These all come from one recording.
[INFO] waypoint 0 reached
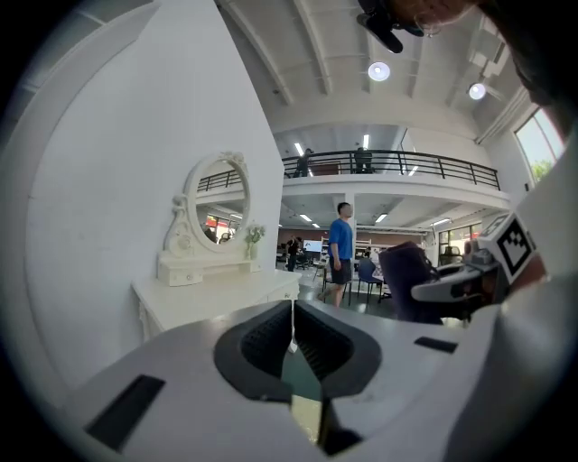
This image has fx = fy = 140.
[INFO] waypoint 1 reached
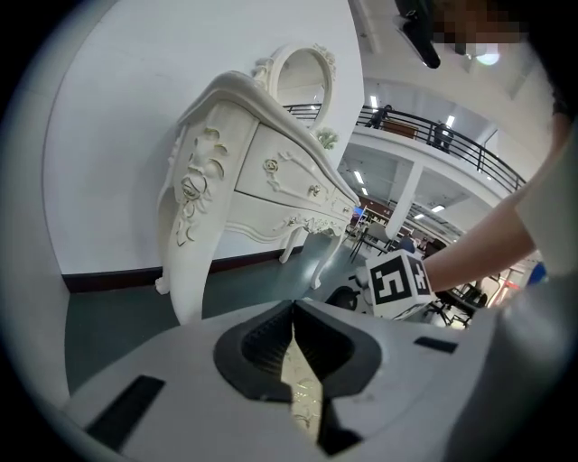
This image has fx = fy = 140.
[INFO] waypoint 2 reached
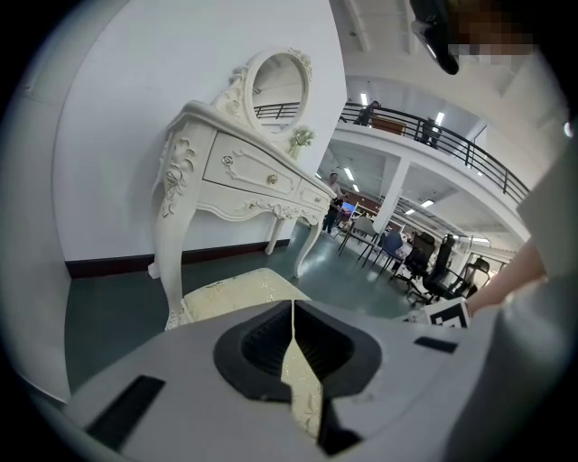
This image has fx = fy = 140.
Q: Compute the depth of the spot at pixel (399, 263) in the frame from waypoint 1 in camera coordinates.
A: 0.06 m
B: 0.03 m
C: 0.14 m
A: C
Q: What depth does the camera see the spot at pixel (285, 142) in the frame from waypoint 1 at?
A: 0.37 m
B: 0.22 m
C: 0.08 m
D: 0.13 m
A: B
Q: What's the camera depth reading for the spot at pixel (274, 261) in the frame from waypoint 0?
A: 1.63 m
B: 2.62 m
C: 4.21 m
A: A
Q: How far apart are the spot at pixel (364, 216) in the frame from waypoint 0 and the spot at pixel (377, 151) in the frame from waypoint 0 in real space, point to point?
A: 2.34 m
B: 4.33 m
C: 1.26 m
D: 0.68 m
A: A
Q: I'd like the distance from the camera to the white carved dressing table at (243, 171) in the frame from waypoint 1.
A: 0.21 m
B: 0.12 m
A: A
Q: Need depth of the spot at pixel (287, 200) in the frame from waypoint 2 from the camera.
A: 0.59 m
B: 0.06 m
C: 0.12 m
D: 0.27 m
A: A
